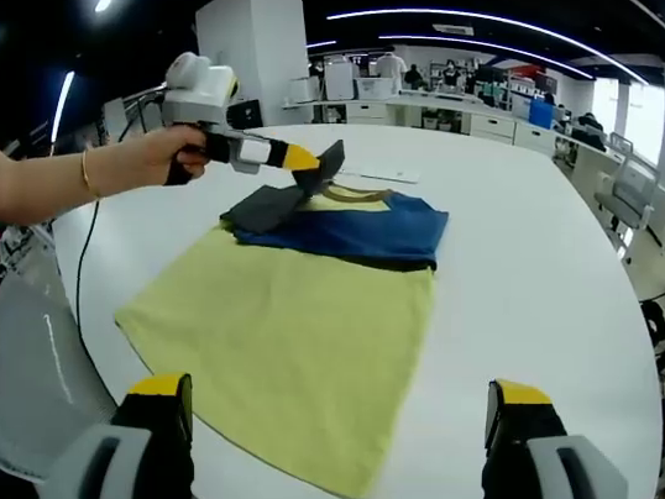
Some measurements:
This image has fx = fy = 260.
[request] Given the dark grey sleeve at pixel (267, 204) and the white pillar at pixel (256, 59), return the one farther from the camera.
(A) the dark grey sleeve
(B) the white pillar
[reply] B
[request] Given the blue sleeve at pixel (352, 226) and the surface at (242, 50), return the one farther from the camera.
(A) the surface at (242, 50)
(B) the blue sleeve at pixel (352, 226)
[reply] A
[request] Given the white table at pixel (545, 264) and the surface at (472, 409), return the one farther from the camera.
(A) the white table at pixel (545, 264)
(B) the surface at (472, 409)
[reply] A
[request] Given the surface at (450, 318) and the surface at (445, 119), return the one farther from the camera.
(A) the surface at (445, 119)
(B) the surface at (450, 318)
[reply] A
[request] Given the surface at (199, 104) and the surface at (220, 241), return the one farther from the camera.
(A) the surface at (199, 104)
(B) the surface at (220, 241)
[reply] B
